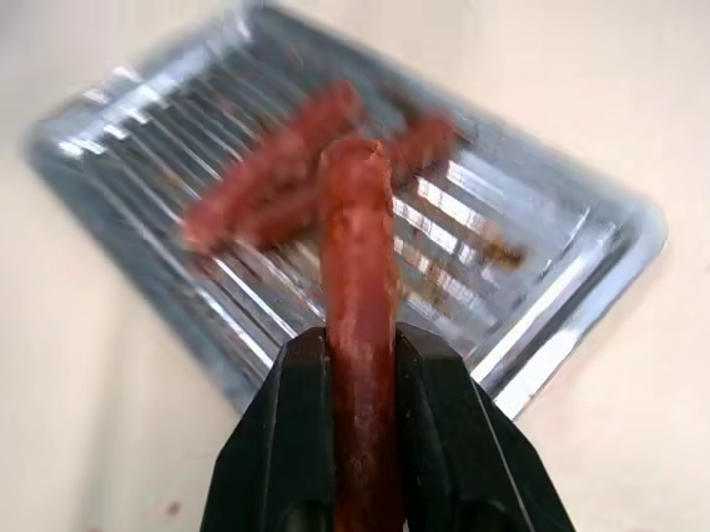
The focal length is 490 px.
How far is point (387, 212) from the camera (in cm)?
9.3
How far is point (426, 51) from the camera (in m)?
0.230
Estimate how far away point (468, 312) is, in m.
0.172
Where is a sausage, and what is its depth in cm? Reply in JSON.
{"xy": [283, 159], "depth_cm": 19.7}
